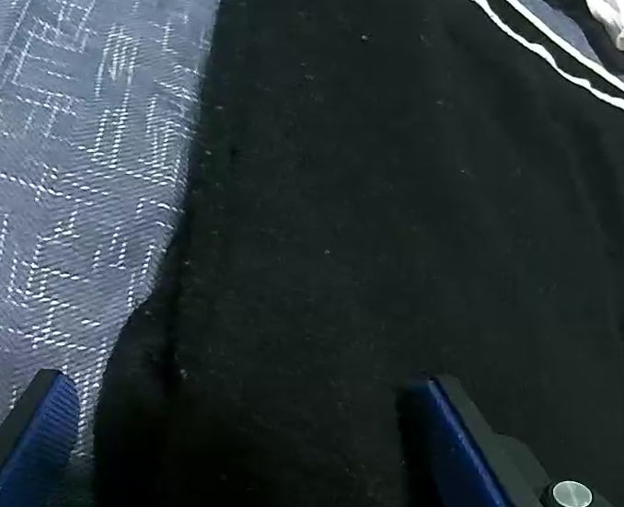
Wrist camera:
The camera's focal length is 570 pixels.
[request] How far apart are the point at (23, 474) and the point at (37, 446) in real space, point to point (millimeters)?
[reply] 8 millimeters.
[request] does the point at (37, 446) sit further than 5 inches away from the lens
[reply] No.
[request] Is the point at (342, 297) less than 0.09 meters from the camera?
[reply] No.
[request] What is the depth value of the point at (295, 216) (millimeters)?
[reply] 139 millimeters.
